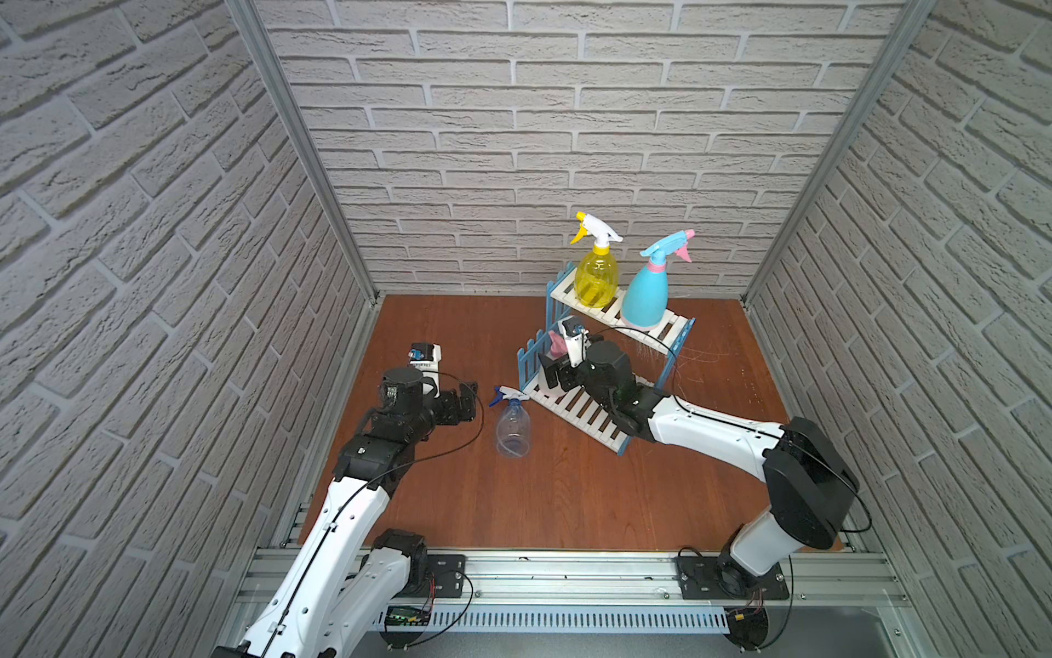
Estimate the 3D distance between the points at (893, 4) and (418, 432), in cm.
111.2
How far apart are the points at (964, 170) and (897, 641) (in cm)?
81.2
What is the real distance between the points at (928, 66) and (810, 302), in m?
0.49
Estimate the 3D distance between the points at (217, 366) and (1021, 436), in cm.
122.5
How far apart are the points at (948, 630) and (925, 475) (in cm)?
25.0
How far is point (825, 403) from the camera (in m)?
0.94
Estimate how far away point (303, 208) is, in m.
0.92
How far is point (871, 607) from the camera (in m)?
0.73
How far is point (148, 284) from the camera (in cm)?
54.5
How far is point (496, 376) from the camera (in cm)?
104.8
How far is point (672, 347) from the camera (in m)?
0.75
